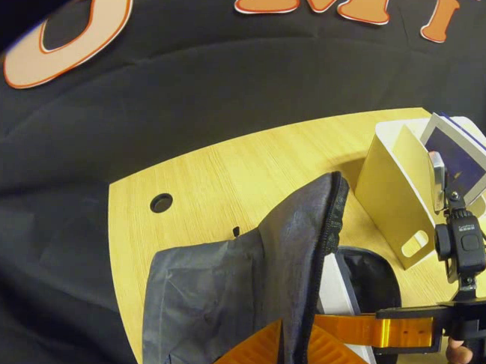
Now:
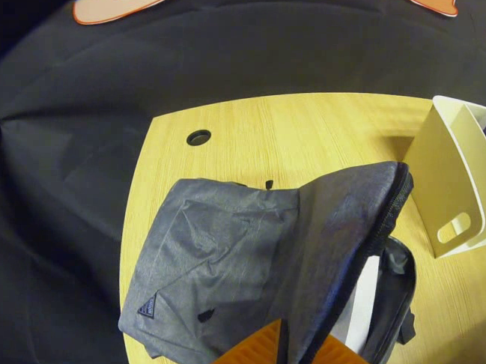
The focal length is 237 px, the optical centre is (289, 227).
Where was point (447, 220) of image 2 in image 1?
[408, 238]
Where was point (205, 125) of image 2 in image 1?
[164, 187]
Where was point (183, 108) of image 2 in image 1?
[136, 171]
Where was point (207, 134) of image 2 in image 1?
[168, 197]
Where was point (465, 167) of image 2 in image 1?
[415, 191]
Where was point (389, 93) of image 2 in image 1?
[328, 116]
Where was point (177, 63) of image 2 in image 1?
[122, 126]
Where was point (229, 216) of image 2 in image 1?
[209, 272]
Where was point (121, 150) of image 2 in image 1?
[88, 220]
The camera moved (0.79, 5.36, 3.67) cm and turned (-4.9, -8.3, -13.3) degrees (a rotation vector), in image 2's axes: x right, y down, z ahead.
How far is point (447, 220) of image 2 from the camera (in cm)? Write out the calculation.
Match in image 1: (408, 238)
Lens distortion: too large to triangulate
Depth by eye: about 30.0 cm
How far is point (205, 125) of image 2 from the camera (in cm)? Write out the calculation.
Match in image 1: (164, 187)
Lens distortion: too large to triangulate
Depth by eye: about 46.4 cm
